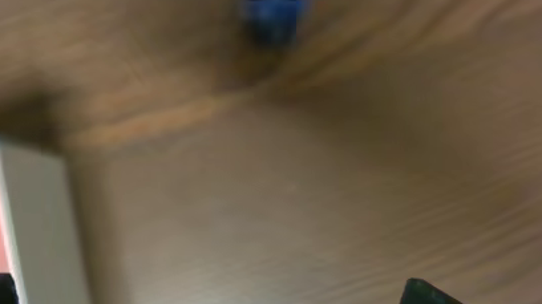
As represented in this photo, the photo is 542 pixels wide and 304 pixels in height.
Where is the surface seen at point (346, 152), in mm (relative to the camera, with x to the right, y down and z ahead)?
(50, 0, 305)

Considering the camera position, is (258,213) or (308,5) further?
(308,5)

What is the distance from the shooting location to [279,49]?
312 millimetres

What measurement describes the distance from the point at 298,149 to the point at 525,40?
6.77 inches

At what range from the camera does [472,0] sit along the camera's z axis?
32.3 centimetres

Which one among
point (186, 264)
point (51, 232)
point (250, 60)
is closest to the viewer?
point (51, 232)

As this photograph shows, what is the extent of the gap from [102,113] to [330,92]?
0.163 m

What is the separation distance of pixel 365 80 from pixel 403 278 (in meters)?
0.135

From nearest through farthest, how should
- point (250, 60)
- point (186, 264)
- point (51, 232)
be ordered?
point (51, 232) < point (186, 264) < point (250, 60)

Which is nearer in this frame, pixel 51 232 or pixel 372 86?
pixel 51 232

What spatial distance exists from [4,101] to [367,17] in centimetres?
27.2

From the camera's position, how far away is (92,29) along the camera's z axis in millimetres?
306

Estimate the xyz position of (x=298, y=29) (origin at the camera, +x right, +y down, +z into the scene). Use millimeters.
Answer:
(18, -87, 312)

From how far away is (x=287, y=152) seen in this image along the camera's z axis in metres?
0.303

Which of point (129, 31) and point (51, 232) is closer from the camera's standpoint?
point (51, 232)

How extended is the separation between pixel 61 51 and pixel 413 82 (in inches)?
10.01

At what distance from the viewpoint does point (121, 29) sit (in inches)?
12.11

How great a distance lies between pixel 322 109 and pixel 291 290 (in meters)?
0.124

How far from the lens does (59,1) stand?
0.308 meters

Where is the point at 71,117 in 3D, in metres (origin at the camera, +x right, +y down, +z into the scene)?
(-0.146, -0.025, 0.297)

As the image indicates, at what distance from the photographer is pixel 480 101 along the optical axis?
1.031 feet

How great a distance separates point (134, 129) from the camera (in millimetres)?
299

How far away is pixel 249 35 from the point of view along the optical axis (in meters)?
0.312
